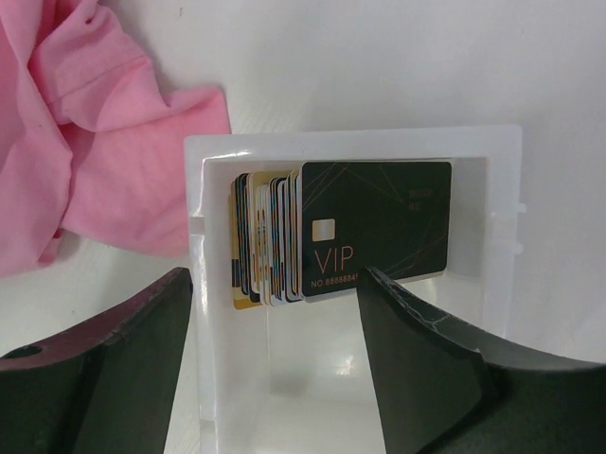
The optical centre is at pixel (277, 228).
Please report the offset of the card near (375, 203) from the fingertips as a signed x, y, z triple in mm along the camera axes x right, y forward, z up.
44, 28, 27
